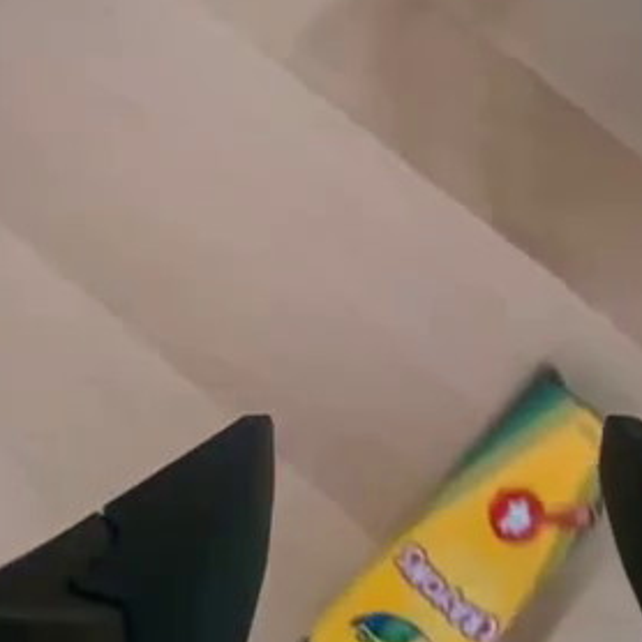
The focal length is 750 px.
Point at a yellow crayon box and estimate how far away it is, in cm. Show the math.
Location: (479, 557)
Edge pixels: (427, 509), (528, 601)
Apparent size = sqrt((528 - 427)^2 + (601 - 509)^2) = 137 px
Physical size ≈ 3.5 cm
Distance from the camera = focal length * physical size / apparent size = 750 * 3.5 / 137 = 19.2 cm
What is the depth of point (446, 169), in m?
0.231
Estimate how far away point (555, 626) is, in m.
0.210
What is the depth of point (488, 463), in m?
0.204
